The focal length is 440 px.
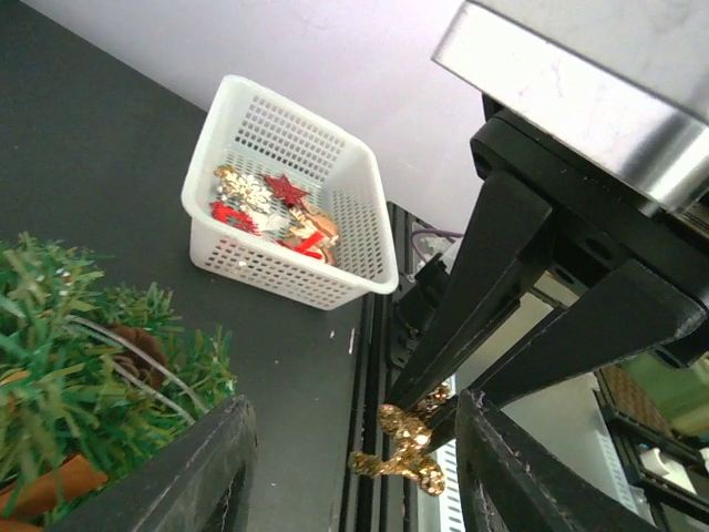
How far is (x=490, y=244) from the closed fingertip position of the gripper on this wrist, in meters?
0.057

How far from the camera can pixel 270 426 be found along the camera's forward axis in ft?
1.428

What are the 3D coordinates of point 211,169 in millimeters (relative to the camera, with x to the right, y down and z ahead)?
(-187, -129, 561)

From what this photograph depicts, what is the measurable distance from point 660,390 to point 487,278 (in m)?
3.130

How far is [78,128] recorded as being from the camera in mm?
545

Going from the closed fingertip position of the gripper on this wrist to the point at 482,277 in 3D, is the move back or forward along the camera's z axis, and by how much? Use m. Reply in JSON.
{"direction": "forward", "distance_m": 0.023}

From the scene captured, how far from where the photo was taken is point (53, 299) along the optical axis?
4.67 inches

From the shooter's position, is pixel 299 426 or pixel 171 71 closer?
pixel 299 426

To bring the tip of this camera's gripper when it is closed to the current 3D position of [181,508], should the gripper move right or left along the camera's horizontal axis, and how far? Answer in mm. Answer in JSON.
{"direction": "left", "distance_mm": 24}

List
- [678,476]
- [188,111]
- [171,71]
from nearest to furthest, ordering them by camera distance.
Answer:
[188,111] < [171,71] < [678,476]

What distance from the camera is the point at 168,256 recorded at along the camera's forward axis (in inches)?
19.58

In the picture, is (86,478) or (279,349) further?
(279,349)

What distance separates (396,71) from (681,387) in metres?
2.768

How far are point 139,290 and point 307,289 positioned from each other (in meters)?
0.184

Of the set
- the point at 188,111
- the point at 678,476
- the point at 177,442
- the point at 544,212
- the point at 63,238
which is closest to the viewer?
the point at 177,442

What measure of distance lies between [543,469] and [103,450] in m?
0.118

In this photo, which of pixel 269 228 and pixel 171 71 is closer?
pixel 269 228

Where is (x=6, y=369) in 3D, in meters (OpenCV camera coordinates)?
(-0.076, 0.022, 0.093)

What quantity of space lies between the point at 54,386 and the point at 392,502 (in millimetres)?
433

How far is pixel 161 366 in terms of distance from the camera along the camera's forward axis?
17.9 centimetres

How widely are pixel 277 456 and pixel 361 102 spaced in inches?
23.64

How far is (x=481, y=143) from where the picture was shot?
12.0 cm

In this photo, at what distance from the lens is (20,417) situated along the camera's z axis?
0.094 metres

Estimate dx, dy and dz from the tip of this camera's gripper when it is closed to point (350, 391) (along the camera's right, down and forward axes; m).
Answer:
(-0.007, 0.113, 0.425)

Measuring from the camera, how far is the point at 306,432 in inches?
17.83

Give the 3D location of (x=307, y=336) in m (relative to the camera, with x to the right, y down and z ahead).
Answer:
(-0.060, 0.083, 0.538)

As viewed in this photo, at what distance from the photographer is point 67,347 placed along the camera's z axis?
0.121 metres
